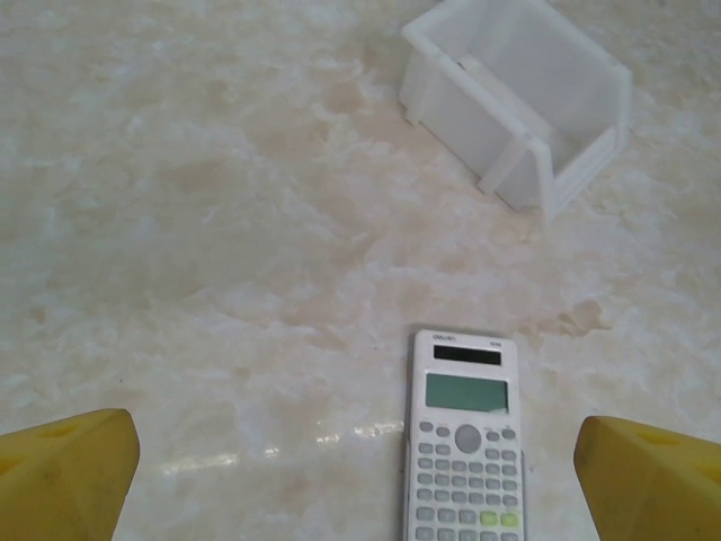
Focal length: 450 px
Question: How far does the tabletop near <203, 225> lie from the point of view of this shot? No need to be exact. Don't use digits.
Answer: Thirty-four centimetres

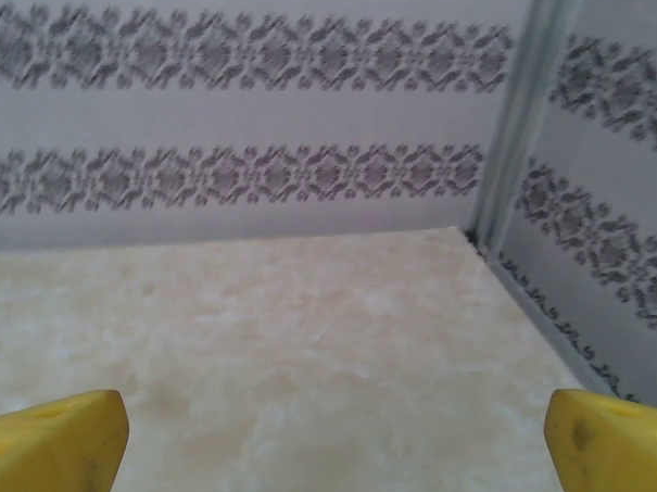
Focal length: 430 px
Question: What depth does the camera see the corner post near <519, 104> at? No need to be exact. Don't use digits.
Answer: Forty-eight centimetres

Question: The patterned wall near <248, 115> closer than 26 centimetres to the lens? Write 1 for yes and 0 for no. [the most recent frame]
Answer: 0

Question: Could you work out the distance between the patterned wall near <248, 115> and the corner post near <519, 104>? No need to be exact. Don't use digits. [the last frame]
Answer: Thirty-one centimetres

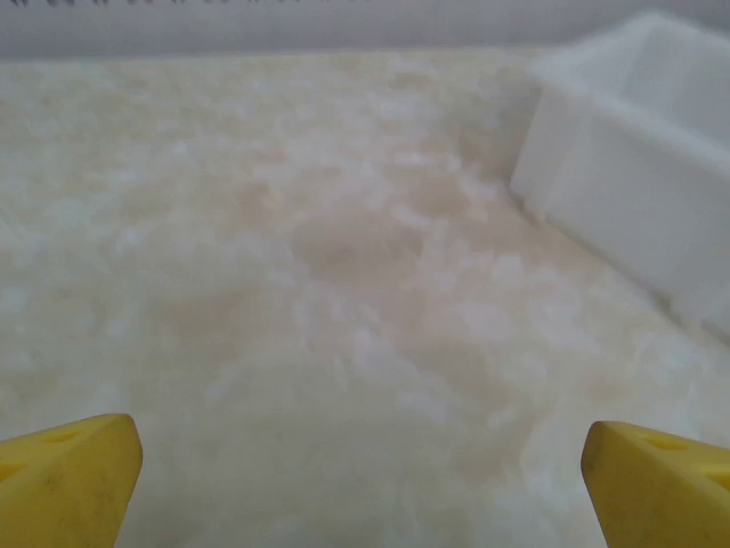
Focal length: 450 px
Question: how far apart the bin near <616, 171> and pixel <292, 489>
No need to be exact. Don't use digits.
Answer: Twenty centimetres

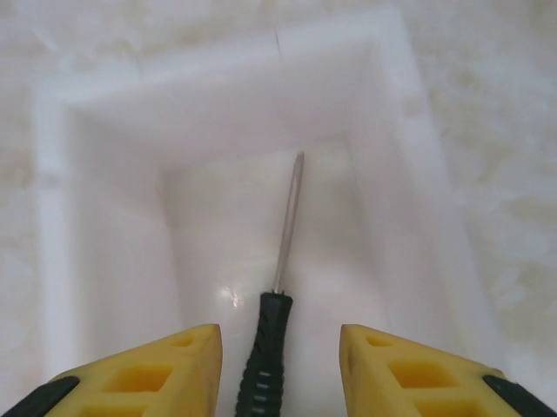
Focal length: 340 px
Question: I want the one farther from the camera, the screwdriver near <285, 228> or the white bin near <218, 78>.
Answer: The screwdriver

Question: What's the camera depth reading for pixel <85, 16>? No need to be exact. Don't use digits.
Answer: Twenty-one centimetres

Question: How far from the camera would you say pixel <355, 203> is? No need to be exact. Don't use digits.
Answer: Seventeen centimetres

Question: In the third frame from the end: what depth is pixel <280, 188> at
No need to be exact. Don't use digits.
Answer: Fifty-one centimetres

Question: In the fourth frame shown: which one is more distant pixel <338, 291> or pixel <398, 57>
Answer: Pixel <338, 291>

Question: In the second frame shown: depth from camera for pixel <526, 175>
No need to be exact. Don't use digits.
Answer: Fifty-one centimetres

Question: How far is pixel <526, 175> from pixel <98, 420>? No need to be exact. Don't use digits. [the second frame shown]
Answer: Fifty-three centimetres

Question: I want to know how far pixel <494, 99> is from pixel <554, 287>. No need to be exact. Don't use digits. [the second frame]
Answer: Twenty-three centimetres

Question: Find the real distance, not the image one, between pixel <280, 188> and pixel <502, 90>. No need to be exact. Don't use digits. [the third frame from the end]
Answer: Twenty-eight centimetres

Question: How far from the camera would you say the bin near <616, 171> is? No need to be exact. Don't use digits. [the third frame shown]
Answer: Twenty-one centimetres

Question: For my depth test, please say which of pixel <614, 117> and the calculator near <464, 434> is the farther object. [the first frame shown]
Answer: Pixel <614, 117>

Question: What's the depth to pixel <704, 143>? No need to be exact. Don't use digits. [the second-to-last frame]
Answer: Eighteen centimetres

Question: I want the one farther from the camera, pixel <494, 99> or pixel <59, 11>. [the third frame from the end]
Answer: Pixel <494, 99>

